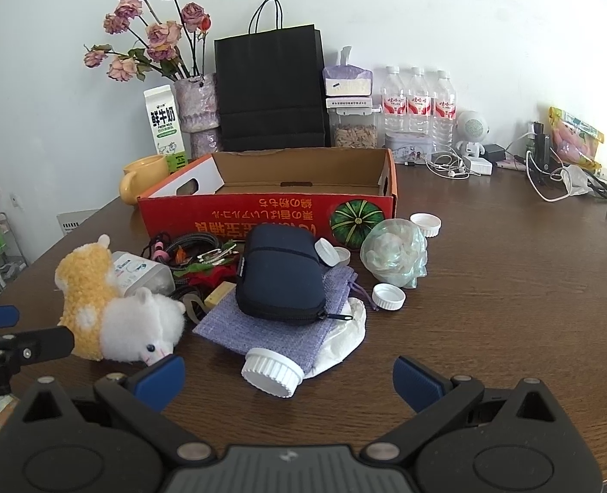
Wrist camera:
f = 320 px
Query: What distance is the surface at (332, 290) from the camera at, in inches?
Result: 11.1
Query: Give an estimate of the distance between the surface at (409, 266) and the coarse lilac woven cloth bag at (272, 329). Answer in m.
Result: 0.132
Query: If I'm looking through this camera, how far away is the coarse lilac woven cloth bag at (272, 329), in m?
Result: 0.248
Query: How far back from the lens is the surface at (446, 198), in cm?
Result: 50.3
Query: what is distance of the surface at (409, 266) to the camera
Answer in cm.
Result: 27.7
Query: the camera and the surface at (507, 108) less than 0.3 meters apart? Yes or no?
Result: No
